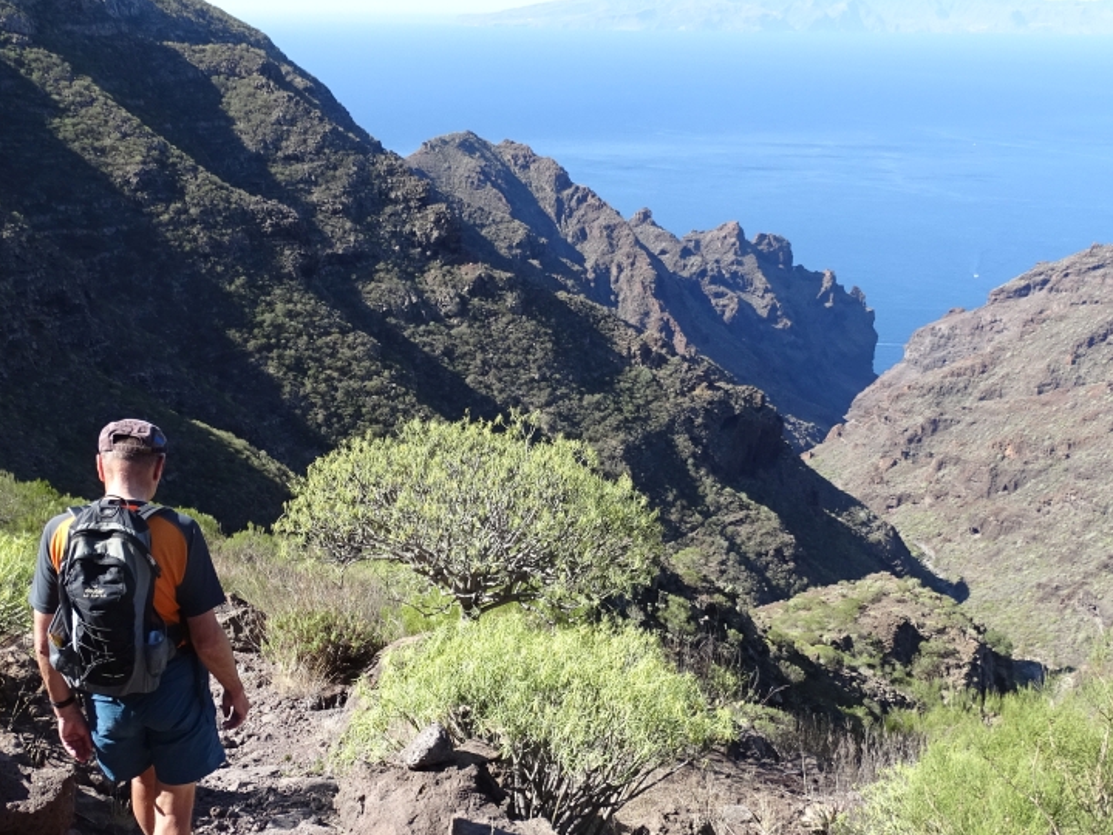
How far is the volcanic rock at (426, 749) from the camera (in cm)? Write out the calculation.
Edge pixels: (446, 730), (406, 769)
Actual size ~ 21.8 cm
Apparent size = sqrt((446 - 406)**2 + (769 - 730)**2) = 56 px
Focal length ~ 1070 px
Depth = focal length * actual size / apparent size = 1070 * 21.8 / 56 = 416.5 cm
